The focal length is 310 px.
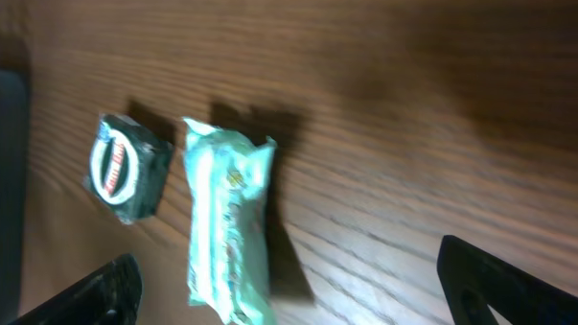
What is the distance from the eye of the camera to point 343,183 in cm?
16.8

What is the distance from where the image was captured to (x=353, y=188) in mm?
166

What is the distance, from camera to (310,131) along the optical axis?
0.176 metres

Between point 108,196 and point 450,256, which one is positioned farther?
point 108,196

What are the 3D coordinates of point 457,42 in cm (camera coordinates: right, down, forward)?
(7.5, -5.4, 13.9)

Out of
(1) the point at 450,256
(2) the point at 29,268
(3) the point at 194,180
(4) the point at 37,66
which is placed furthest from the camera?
(2) the point at 29,268

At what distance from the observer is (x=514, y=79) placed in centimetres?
13.1

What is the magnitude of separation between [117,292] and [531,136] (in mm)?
160

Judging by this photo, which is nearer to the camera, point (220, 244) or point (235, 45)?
point (220, 244)

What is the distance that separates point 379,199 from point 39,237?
37.1 cm

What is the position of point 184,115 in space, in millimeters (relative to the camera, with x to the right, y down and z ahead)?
(-75, -34, 220)

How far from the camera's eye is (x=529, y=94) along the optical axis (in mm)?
129

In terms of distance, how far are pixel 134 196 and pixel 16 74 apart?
0.857 ft

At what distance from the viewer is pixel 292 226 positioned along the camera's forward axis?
184 millimetres

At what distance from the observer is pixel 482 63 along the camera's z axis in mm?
136

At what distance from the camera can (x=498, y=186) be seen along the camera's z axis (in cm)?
13.6

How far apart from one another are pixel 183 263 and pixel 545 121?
8.97 inches

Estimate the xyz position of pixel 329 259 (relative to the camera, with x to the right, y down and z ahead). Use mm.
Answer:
(22, 54, 175)

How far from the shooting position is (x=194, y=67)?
0.702 feet

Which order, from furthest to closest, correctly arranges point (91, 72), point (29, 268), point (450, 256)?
point (29, 268) → point (91, 72) → point (450, 256)

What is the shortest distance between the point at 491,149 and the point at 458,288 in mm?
75

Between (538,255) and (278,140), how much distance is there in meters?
0.133
